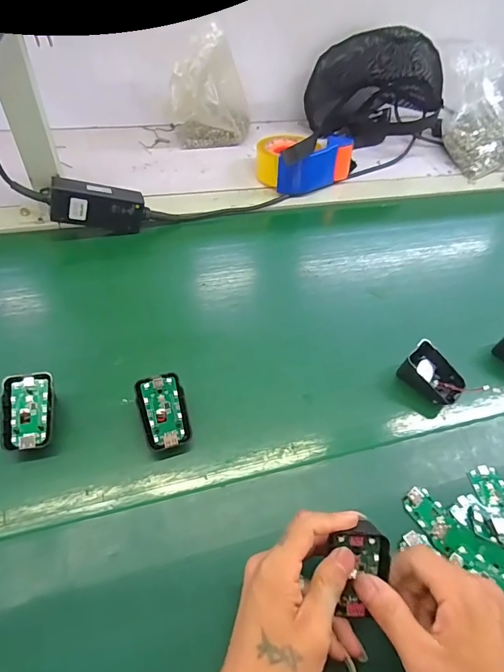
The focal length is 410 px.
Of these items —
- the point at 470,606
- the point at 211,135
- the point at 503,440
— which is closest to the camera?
the point at 470,606

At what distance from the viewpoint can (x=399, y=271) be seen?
58.8cm

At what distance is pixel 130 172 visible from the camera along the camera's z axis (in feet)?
2.213

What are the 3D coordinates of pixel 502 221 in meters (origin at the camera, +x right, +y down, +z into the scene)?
(0.526, -0.240, 0.853)

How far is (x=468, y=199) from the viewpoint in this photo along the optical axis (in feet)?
2.644

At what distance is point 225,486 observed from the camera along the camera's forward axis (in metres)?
0.367

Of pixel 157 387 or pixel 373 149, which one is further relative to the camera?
pixel 373 149

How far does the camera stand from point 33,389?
15.13 inches

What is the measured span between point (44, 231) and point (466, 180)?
725 mm

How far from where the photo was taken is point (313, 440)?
416mm

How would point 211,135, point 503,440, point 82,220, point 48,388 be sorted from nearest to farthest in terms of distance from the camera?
1. point 48,388
2. point 503,440
3. point 82,220
4. point 211,135

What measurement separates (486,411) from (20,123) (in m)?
0.633

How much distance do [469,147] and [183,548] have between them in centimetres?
82.0

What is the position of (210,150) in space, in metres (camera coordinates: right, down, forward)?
(-0.076, -0.336, 0.736)

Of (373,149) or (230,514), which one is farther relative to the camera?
(373,149)

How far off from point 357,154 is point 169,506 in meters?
0.739

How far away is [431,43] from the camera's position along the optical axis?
69.0 centimetres

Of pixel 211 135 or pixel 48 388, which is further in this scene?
pixel 211 135

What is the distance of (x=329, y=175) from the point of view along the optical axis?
0.677m

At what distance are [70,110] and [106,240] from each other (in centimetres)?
49.2

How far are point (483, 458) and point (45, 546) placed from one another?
1.367 feet

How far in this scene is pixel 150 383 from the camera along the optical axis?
382mm

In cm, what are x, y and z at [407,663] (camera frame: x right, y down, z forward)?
(9.7, 20.4, 25.4)
